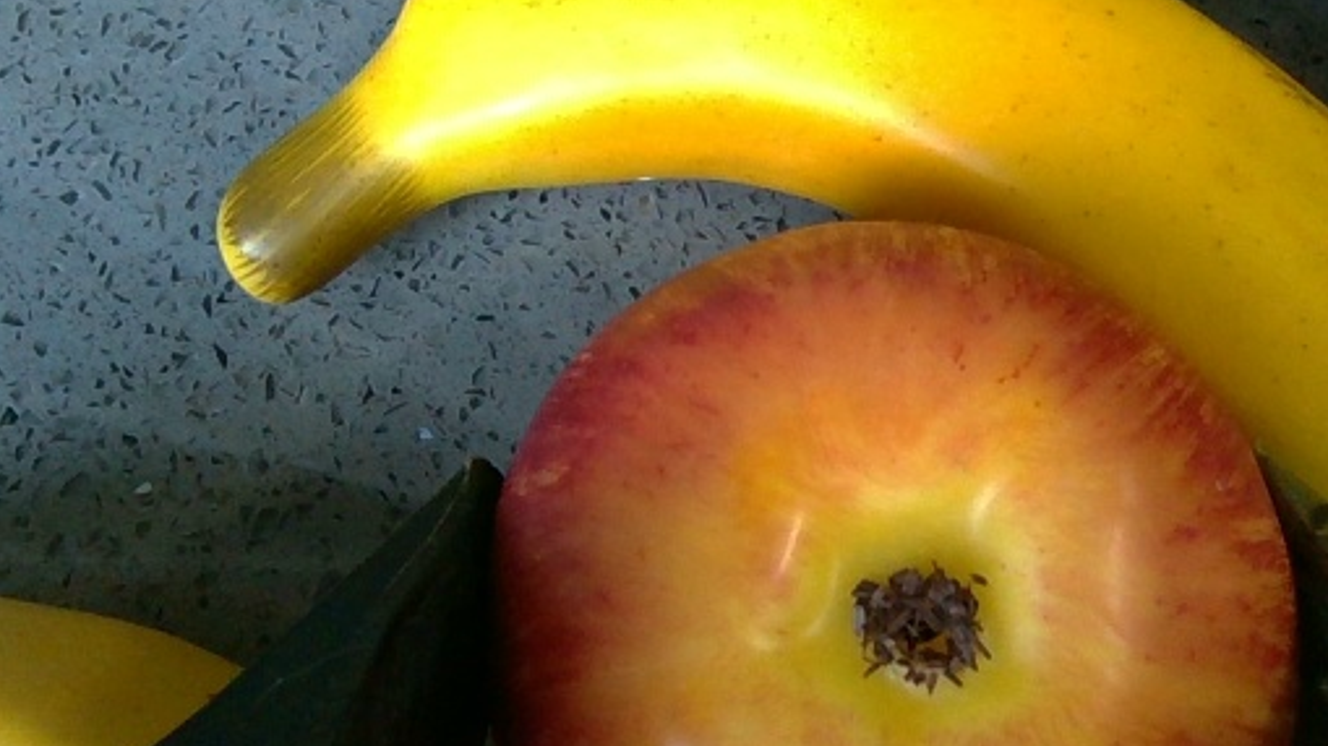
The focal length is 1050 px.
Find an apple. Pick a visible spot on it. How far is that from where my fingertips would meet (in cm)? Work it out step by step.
Where the fingertips would meet: at (860, 496), depth: about 10.2 cm
Apple: at (893, 575), depth: about 7.3 cm
Forward = object depth - fingertip depth = 7.3 - 10.2 = -2.9 cm
Right of the fingertips: about 0.0 cm
Down from the fingertips: about -0.1 cm
Total distance = sqrt(forward^2 + right^2 + down^2) = sqrt((-2.9)^2 + 0.0^2 + (-0.1)^2) = 2.9 cm
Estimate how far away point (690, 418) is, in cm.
7.5
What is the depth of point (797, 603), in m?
0.072
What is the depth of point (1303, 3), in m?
0.160
